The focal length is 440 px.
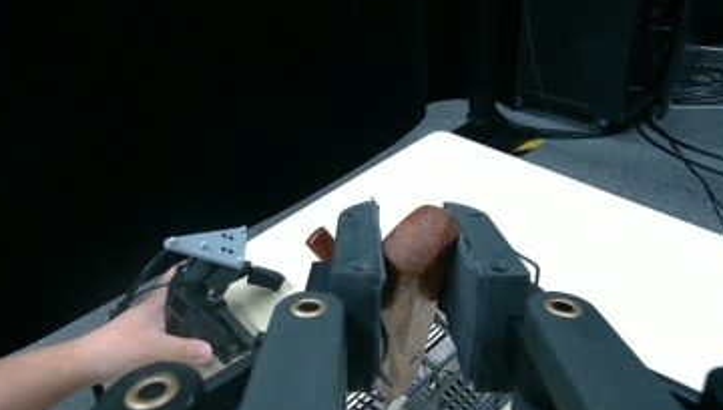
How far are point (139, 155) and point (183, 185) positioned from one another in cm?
13.9

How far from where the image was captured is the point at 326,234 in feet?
0.951

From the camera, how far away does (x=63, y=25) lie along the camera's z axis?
2.897 feet

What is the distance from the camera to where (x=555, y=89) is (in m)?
1.743

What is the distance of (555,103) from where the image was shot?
178.0 centimetres

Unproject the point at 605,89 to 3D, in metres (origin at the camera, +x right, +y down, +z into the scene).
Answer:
(0.926, -0.438, 1.628)

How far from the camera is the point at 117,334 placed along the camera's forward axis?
40.4cm

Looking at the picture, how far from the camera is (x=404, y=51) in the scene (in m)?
1.540

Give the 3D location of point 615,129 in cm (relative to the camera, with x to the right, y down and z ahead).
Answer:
(101.7, -30.1, 171.7)

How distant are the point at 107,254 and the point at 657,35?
6.610ft

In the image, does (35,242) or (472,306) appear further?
(35,242)

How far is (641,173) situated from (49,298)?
182.3cm

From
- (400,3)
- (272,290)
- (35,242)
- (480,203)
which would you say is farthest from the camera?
(400,3)

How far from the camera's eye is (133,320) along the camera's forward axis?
16.35 inches

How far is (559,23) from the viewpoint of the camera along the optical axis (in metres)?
1.591

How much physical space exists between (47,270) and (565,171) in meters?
1.622

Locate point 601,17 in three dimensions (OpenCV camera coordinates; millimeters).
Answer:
(837, -654, 1497)

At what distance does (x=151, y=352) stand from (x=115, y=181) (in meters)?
0.783

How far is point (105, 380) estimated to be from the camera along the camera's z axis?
0.404 meters

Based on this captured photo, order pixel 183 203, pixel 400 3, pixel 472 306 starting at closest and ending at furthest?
1. pixel 472 306
2. pixel 183 203
3. pixel 400 3

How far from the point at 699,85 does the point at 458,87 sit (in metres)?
1.111

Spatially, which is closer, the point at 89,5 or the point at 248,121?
the point at 89,5
